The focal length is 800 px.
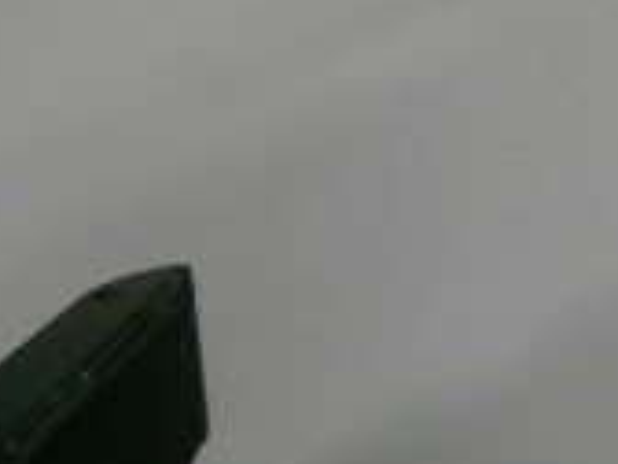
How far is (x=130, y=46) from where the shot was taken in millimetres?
203

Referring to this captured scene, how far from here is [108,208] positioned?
0.572 ft

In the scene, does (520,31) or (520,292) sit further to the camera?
(520,31)

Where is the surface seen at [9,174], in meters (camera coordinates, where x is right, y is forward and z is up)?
(-0.061, 0.181, 0.012)

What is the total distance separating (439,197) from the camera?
0.170 m

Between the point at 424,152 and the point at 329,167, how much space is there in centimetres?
2.1

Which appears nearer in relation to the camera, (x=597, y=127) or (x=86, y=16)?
(x=597, y=127)

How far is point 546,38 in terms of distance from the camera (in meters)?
0.198

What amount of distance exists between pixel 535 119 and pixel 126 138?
92 millimetres

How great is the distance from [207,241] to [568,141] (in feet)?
0.271

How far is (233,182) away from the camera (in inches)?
6.93

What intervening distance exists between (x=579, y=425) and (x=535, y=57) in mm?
97

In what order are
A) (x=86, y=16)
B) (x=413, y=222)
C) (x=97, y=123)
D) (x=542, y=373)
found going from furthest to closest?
(x=86, y=16) → (x=97, y=123) → (x=413, y=222) → (x=542, y=373)

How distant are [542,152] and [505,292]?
1.54 inches

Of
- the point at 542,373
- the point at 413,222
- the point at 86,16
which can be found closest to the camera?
the point at 542,373

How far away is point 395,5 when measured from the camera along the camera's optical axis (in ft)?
0.680

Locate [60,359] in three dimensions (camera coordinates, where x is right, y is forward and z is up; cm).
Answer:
(-2.2, 7.9, -1.2)

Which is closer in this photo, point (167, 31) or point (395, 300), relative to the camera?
point (395, 300)

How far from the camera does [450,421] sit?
0.460ft

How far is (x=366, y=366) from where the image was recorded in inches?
5.83

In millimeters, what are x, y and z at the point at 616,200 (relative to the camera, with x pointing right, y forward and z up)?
(67, 166, 7)

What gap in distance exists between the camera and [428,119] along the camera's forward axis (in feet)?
0.603

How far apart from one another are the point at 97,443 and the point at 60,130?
0.404 feet
